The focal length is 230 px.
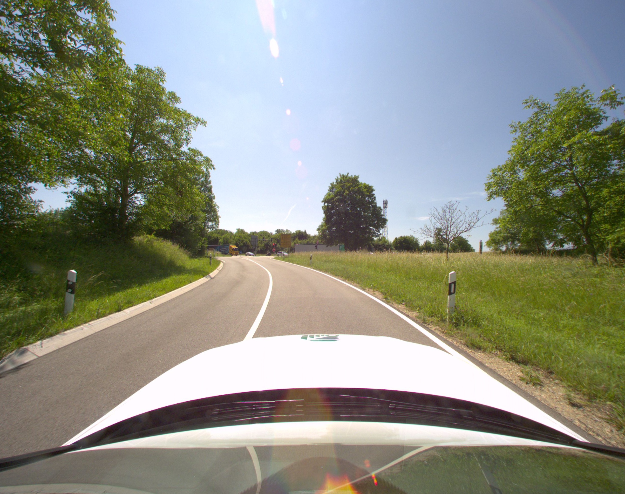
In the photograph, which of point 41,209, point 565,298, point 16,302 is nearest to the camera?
point 565,298

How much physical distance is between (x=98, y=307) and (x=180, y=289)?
3.01m

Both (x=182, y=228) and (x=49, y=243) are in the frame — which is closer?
(x=49, y=243)

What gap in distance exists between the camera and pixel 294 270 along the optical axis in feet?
52.4

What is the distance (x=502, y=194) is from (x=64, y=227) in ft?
72.4

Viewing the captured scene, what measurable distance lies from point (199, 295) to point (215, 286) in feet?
5.94

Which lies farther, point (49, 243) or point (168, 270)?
point (168, 270)

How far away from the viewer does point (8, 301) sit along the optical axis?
584cm

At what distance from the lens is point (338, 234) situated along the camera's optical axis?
37.1 metres

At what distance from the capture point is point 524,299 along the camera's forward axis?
6.01m

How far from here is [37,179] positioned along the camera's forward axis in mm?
6843

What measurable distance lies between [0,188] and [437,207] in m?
21.4

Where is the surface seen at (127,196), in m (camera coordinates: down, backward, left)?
(-3.00, -14.54, 11.76)

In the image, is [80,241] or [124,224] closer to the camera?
[80,241]

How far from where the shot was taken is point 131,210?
47.1ft

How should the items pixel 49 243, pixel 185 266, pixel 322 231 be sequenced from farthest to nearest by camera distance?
1. pixel 322 231
2. pixel 185 266
3. pixel 49 243

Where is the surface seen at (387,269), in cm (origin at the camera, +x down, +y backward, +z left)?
(137, -1359, -413)

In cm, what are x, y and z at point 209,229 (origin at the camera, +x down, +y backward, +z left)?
(-300, -4475, 2055)

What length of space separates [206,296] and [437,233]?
1770cm

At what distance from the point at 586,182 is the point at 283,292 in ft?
48.5

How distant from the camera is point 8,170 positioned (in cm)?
607

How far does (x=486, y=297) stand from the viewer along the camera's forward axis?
22.2 ft

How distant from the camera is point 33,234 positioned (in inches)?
302
